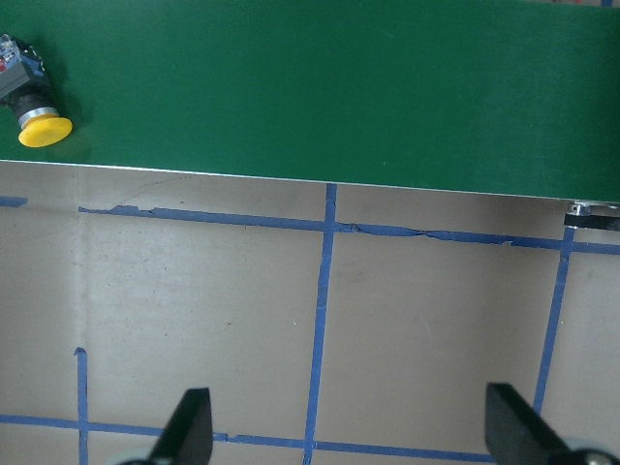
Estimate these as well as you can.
You point straight at the yellow button seen at <42, 131> after moving 219mm left and 117mm up.
For the fingertips to be even with the yellow button seen at <42, 131>, the arm must advance 192mm.
